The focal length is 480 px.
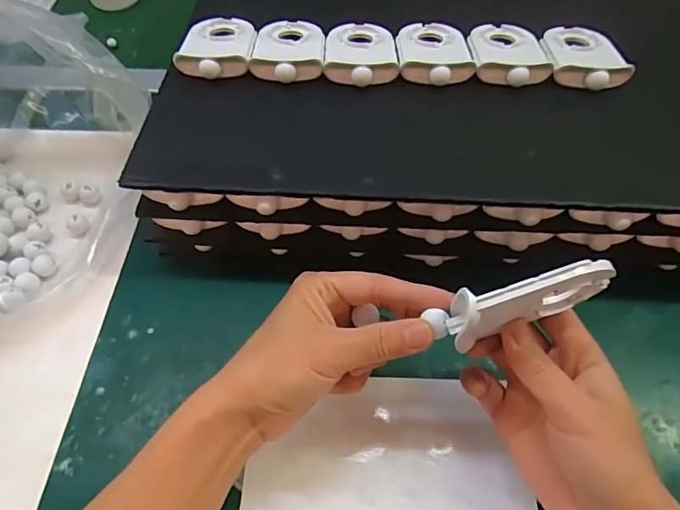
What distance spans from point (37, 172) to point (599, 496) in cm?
48.8

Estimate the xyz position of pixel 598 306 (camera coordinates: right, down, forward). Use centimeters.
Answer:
(19.5, 3.9, 36.5)

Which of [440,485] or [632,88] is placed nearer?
[440,485]

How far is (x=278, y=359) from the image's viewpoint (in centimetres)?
24.7

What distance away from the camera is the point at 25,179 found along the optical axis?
0.424 meters

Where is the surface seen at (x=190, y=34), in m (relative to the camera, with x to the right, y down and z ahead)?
(-0.129, -0.191, 0.416)

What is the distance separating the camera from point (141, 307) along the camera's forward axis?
0.366m

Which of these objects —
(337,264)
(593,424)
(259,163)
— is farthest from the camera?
(337,264)

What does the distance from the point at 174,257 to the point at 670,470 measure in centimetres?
37.9

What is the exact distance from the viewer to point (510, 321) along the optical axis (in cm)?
25.8

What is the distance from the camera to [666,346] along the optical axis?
34.5cm

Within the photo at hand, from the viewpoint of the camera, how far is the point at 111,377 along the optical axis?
0.332 meters

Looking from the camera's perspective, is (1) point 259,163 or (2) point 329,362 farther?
(1) point 259,163

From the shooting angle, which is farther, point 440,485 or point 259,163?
point 259,163

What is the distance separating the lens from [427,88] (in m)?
0.384

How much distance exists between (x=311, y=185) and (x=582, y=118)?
223 mm

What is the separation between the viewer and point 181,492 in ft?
0.773

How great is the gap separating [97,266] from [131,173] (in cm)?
9.6

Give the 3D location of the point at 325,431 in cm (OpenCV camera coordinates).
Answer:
(-1.0, 11.4, 31.0)

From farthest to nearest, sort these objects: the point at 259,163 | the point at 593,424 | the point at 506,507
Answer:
the point at 259,163 → the point at 506,507 → the point at 593,424

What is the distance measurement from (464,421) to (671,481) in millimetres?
129

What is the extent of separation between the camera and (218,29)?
1.396ft

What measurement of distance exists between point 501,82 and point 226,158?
0.224 meters
